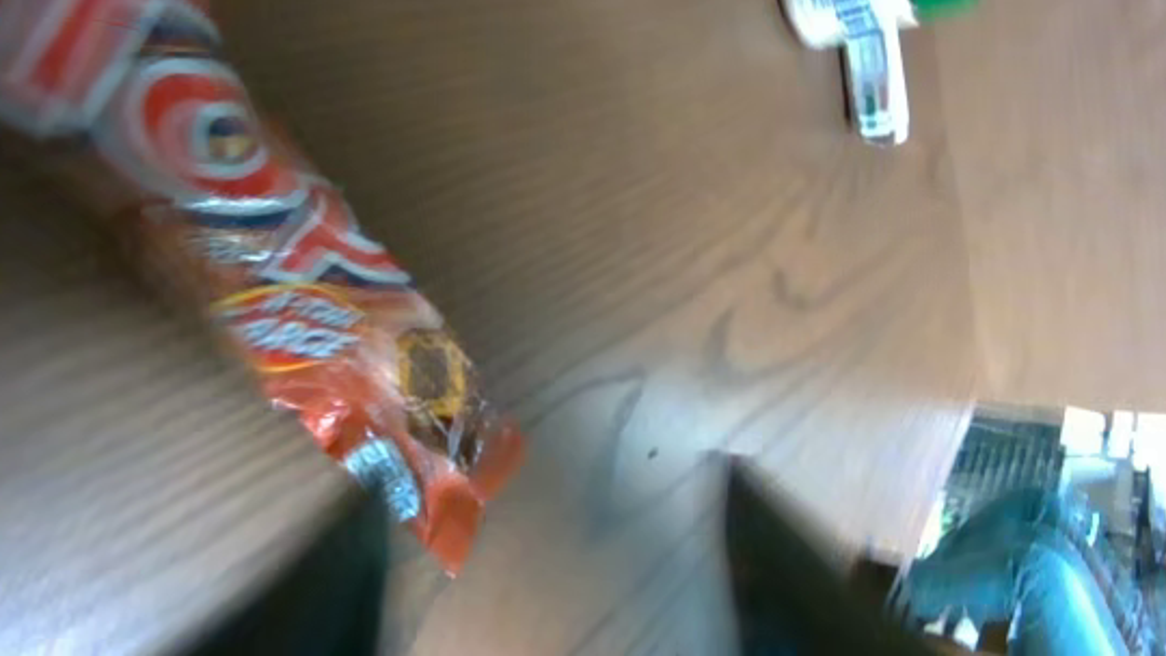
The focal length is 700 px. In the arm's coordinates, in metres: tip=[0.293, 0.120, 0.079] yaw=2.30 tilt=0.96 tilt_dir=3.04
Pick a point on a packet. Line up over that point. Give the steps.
Packet: pixel (39, 5)
Spot straight below the gripper: (256, 460)
Offset right in the picture ≈ -0.055 m
Offset up in the picture ≈ 0.076 m
Picture right, in the arm's axes = (cos(yaw), sin(yaw)) = (cos(2.30), sin(2.30)) = (-0.666, 0.746)
Picture up, in the arm's axes = (-sin(yaw), cos(yaw)) = (-0.746, -0.666)
Move = offset right × picture right + offset up × picture up = -0.055 × (-0.666, 0.746) + 0.076 × (-0.746, -0.666) = (-0.020, -0.092) m
New position = tip + move = (0.293, 0.120) + (-0.020, -0.092) = (0.273, 0.028) m
Length of the move = √((-0.020)² + (-0.092)²) = 0.094 m
Lined up to begin with (within 0.02 m)? 0.094 ≥ 0.02, so no
